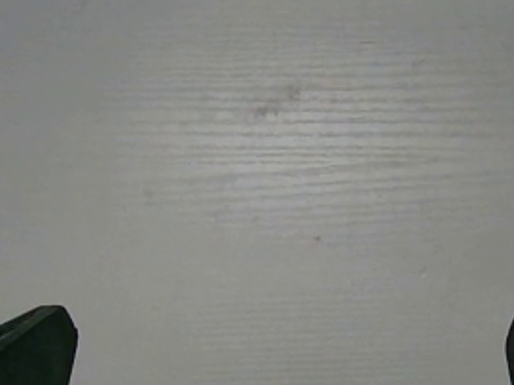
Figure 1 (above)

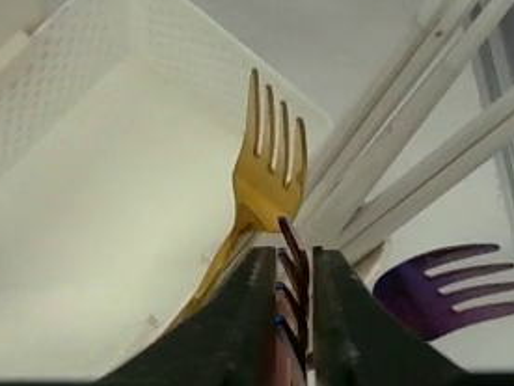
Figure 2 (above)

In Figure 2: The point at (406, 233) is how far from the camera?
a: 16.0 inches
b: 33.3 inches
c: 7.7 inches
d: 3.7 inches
a
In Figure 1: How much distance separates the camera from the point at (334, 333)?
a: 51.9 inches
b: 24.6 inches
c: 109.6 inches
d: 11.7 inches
d
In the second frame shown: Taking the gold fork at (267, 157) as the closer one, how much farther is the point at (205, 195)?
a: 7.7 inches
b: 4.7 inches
a
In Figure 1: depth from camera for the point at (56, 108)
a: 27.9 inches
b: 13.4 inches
b
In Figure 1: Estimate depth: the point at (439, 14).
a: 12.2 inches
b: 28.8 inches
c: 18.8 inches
a
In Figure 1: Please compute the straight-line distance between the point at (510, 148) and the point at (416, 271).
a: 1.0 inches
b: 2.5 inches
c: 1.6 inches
b
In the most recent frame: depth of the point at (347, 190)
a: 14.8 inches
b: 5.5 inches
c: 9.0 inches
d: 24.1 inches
c
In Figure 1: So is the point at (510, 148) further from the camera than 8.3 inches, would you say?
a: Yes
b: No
a
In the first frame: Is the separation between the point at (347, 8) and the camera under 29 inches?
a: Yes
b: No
a
